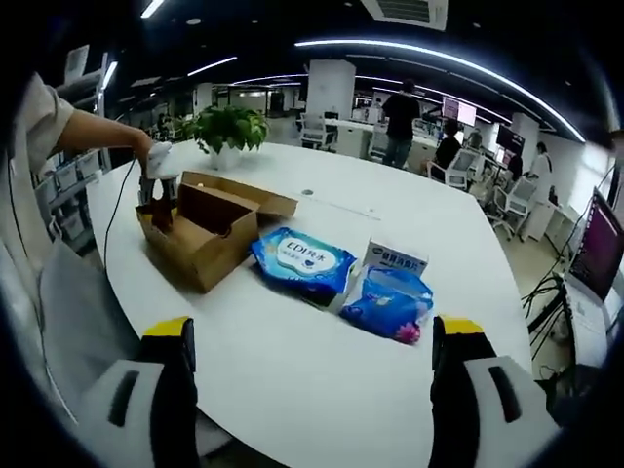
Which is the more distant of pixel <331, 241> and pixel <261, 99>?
Pixel <261, 99>.
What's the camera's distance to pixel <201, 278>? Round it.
0.3 m.
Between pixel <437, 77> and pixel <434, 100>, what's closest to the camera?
Pixel <437, 77>.
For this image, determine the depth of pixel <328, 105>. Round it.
4.8 m.
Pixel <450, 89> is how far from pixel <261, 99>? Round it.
5.3 m.
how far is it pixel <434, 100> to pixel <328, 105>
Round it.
2.9 m.
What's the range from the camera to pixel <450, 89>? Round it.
3.3 m.
